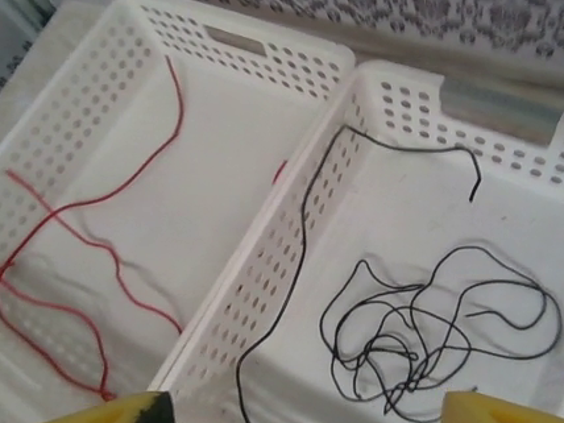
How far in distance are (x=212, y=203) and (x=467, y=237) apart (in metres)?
0.216

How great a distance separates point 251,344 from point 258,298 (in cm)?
4.0

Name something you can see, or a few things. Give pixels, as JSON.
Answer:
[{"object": "red cable", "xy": [92, 203]}, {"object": "black cable", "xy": [389, 345]}]

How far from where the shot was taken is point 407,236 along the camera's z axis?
1.311 feet

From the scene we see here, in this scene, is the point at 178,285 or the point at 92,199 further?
the point at 92,199

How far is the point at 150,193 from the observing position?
487 mm

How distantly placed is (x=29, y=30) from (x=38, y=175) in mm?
299

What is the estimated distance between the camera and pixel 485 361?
34.7 cm

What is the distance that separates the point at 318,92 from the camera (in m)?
0.450

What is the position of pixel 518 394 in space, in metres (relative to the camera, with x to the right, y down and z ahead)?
(0.157, 0.121, 0.333)

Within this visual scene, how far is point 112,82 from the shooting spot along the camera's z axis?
516mm

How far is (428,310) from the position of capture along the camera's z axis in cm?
37.2

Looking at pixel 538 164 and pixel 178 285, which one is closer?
pixel 538 164

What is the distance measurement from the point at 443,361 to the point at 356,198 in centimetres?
14.4

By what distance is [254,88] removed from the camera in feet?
1.638

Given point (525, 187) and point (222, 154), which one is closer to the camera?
point (525, 187)

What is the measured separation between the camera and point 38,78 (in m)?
0.602

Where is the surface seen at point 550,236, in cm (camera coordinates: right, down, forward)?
(19.6, 1.8, 36.8)
